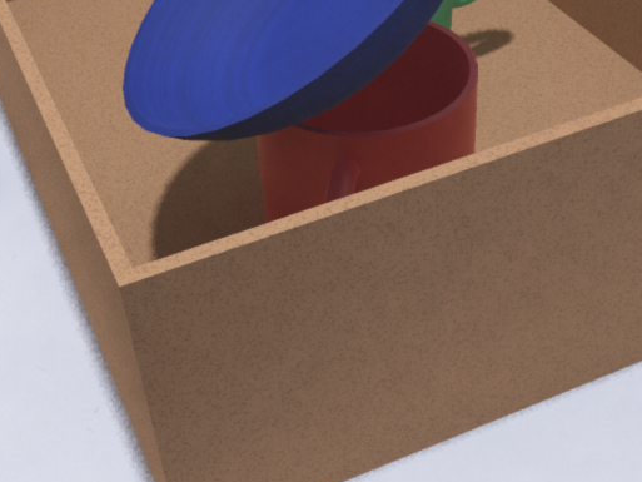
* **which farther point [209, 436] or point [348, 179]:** Point [348, 179].
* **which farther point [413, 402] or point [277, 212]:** Point [277, 212].
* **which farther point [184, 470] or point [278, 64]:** Point [278, 64].
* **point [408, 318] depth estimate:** 0.343 m.
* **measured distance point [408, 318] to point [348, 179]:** 0.069 m.
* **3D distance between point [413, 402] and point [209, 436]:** 0.073 m.
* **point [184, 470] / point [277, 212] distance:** 0.134 m.
